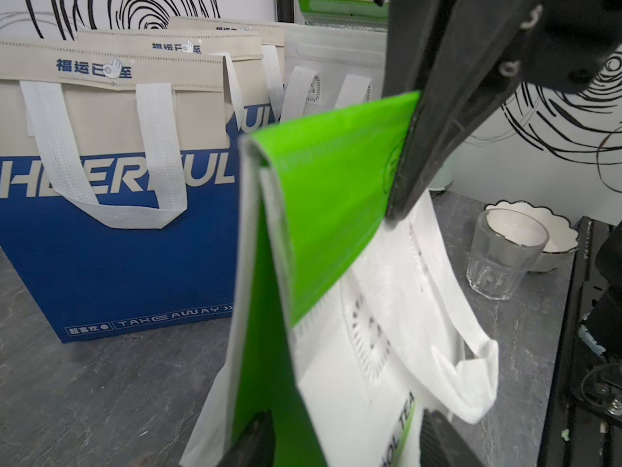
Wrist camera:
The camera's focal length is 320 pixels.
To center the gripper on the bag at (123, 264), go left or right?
left
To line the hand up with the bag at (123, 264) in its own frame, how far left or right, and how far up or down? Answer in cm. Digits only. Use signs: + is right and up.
(-21.2, -6.4)
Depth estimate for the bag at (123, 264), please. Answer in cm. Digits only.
30.2
